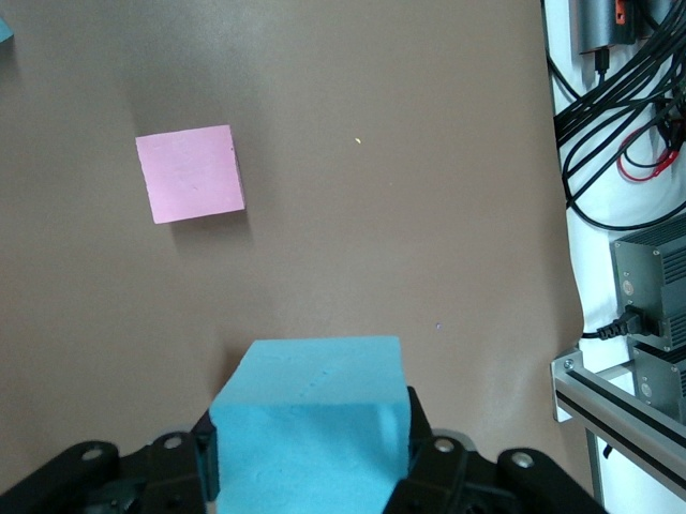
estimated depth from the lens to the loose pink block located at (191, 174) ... 0.285 meters
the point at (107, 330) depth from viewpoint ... 0.350 meters
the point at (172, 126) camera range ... 0.331 meters
